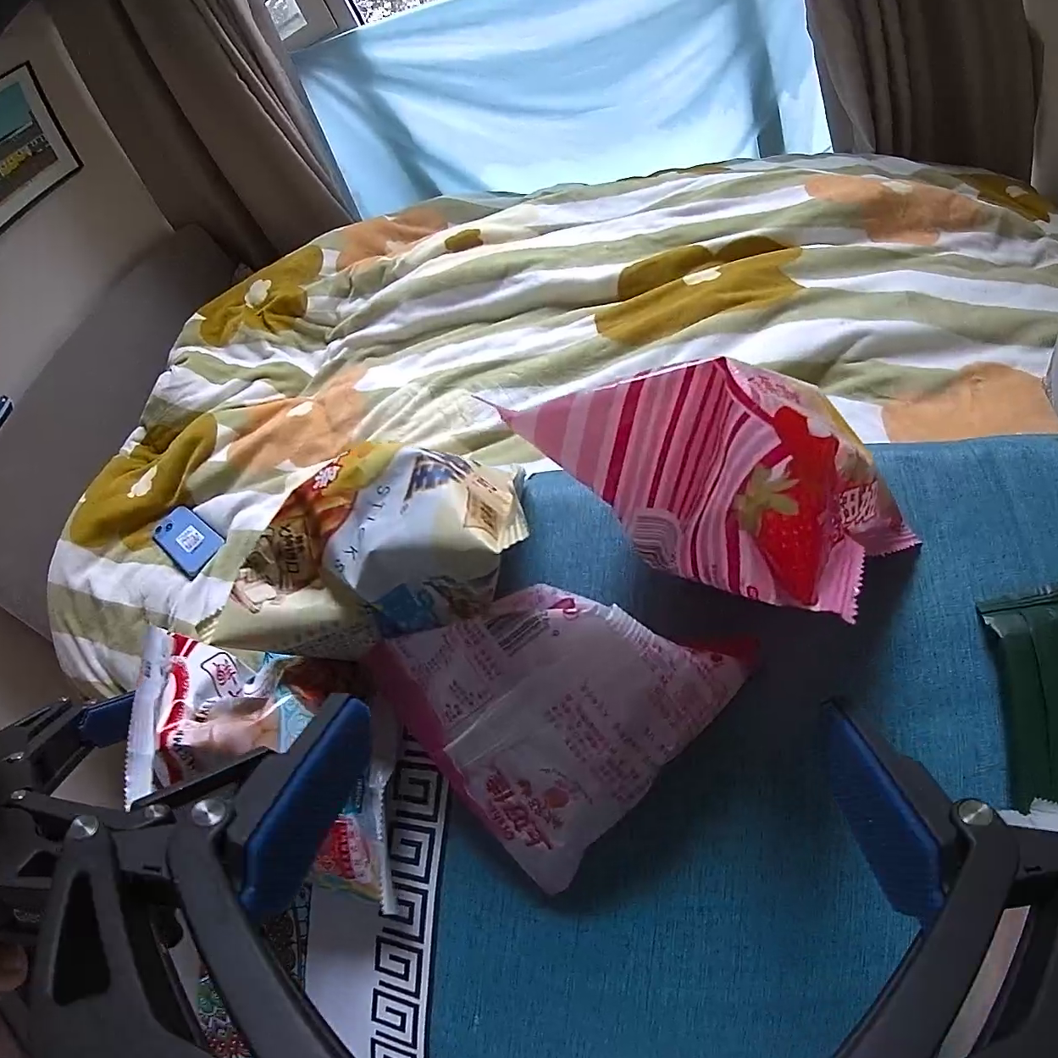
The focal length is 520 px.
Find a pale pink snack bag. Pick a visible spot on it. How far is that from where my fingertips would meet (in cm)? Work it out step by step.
Where the fingertips would meet: pixel (595, 696), depth: about 12.9 cm
Pale pink snack bag: pixel (547, 706), depth: about 13.3 cm
Forward = object depth - fingertip depth = 13.3 - 12.9 = 0.4 cm
Right of the fingertips: about -1.3 cm
Down from the fingertips: about 0.4 cm
Distance = sqrt(forward^2 + right^2 + down^2) = sqrt(0.4^2 + (-1.3)^2 + 0.4^2) = 1.4 cm
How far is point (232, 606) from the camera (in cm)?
15.1
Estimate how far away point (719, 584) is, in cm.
13.4
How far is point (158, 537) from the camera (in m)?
0.584
